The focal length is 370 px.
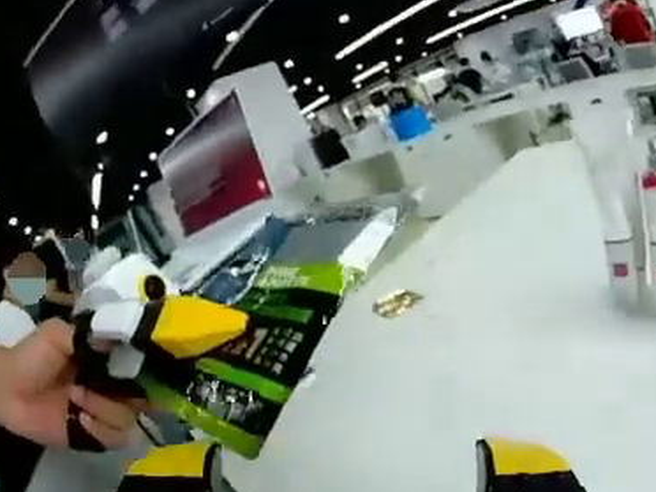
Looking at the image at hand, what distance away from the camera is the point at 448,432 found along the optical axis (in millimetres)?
269

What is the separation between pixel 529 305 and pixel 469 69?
5752 millimetres

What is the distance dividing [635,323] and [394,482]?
0.861 ft

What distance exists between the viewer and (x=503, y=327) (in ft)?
1.18

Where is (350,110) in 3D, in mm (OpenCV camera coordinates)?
(308, -2030, 5304)

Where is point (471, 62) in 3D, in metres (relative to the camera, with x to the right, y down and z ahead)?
(2.224, -2.985, 5.135)

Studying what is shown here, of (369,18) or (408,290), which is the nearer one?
(408,290)

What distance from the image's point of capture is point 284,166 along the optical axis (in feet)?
14.74

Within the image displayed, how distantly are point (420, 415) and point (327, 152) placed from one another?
3671 millimetres

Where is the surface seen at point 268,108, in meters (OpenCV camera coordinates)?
(-0.759, -1.762, 4.504)

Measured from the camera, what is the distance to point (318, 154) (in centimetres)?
384.4

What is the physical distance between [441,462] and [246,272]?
0.20 m

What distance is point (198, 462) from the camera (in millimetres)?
85

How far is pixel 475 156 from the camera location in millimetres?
2623

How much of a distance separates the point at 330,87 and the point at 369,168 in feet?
7.41

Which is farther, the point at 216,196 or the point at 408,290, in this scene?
the point at 216,196

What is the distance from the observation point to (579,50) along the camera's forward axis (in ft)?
10.19

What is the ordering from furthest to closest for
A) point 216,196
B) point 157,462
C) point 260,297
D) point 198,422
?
1. point 216,196
2. point 260,297
3. point 198,422
4. point 157,462

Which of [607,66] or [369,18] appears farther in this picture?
[369,18]

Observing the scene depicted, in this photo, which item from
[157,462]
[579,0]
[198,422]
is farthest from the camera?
[579,0]

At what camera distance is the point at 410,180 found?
3100 mm

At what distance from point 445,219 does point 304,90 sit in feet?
16.35

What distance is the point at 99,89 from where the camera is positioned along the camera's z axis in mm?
623
